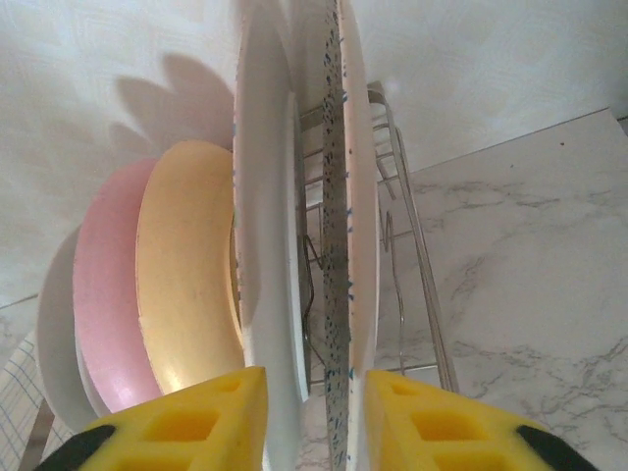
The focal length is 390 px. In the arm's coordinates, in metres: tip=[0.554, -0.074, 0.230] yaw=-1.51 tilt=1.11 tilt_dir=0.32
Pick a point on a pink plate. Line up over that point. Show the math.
Pink plate: at (105, 298)
Going straight down, the gripper lands at: (466, 463)
Offset right in the image ~ -0.126 m
Offset up in the image ~ 0.060 m
Image right, in the arm's axes = (cos(yaw), sin(yaw)) = (cos(-1.51), sin(-1.51)) = (0.061, -0.998)
Image up, in the arm's axes = (-sin(yaw), cos(yaw)) = (0.998, 0.061)
Move = offset right * image right + offset up * image up = -0.126 * (0.061, -0.998) + 0.060 * (0.998, 0.061) = (0.052, 0.129) m
Target = tip + move = (0.554, -0.074) + (0.052, 0.129) = (0.606, 0.055) m
Distance to move = sqrt(0.052**2 + 0.129**2) = 0.139 m
Lined up before the move (within 0.02 m)? 0.139 >= 0.02, so no
